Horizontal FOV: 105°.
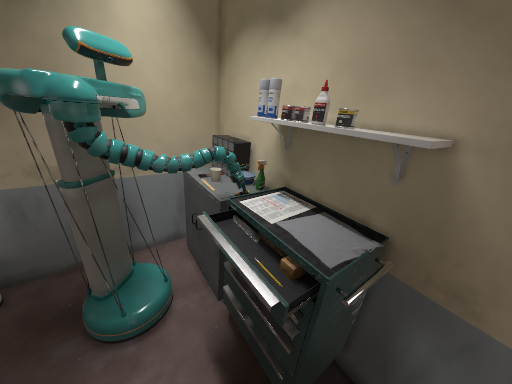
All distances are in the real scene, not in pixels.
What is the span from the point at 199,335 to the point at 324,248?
1142 mm

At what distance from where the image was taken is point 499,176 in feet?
1.989

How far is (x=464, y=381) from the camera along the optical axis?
2.470ft

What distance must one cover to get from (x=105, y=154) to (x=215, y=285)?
1189 millimetres

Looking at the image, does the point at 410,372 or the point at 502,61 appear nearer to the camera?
the point at 502,61

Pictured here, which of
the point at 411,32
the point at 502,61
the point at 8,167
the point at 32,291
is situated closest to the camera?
the point at 502,61

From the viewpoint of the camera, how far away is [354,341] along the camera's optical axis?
1124mm

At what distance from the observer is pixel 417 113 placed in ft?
2.430

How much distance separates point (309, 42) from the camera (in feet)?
3.468

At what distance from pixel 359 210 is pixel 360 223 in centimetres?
6.7

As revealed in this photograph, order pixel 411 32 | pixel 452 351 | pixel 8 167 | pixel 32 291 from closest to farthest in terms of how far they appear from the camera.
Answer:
pixel 411 32
pixel 452 351
pixel 8 167
pixel 32 291

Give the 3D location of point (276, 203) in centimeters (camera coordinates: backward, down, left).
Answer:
(-113.0, 6.6, -11.8)

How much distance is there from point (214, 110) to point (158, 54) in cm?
60.6

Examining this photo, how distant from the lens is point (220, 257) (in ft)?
4.605

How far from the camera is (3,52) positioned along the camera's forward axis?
1125mm

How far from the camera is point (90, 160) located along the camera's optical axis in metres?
1.046

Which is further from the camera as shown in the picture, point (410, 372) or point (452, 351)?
point (410, 372)

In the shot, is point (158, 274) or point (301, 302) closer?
point (301, 302)

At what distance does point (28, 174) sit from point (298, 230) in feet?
6.100

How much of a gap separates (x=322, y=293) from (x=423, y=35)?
3.180 ft

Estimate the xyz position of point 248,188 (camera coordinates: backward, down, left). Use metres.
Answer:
(-1.468, -0.026, 0.056)

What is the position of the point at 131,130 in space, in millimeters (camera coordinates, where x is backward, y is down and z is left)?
(-1613, -507, 1026)

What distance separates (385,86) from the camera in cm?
81.0
